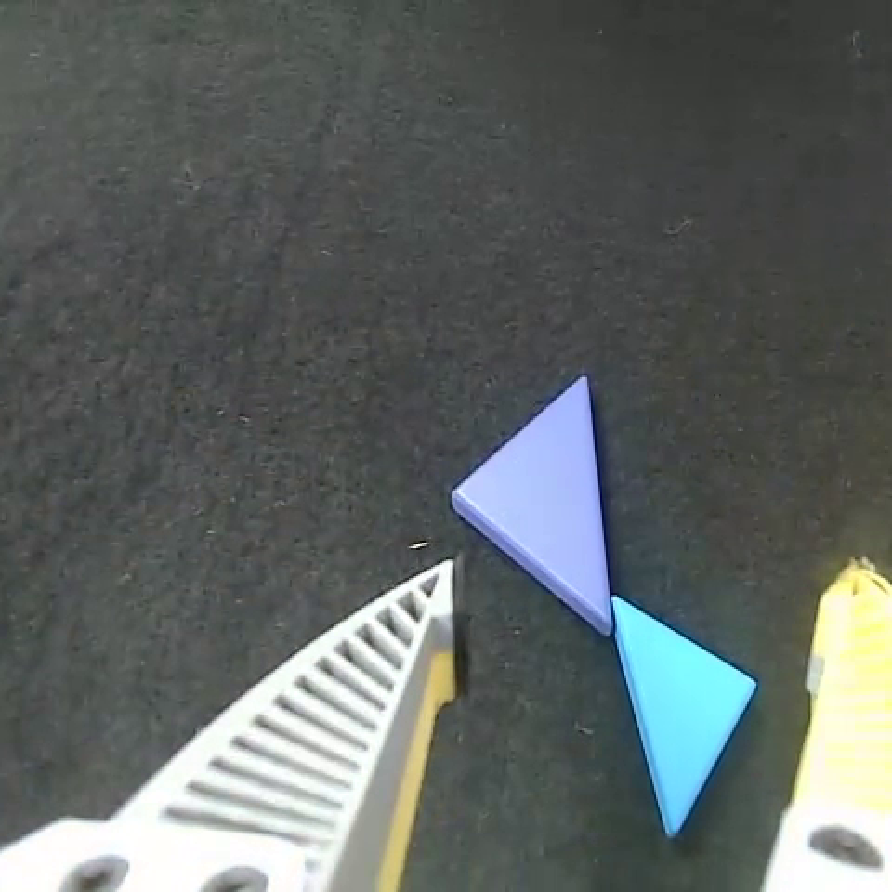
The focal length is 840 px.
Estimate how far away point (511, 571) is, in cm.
19.4
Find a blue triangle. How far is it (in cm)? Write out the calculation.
Pixel: (679, 703)
Endpoints: (636, 719), (755, 687)
Size in pixels = sqrt((755 - 636)^2 + (719 - 687)^2) = 123 px
Actual size: about 2.5 cm
Depth = focal length * actual size / size in pixels = 840 * 2.5 / 123 = 17.1 cm
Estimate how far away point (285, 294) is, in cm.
23.8
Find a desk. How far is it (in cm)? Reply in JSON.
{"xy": [212, 222], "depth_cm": 25.3}
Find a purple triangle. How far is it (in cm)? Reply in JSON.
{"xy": [543, 506], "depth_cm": 19.3}
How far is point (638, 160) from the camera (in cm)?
26.3
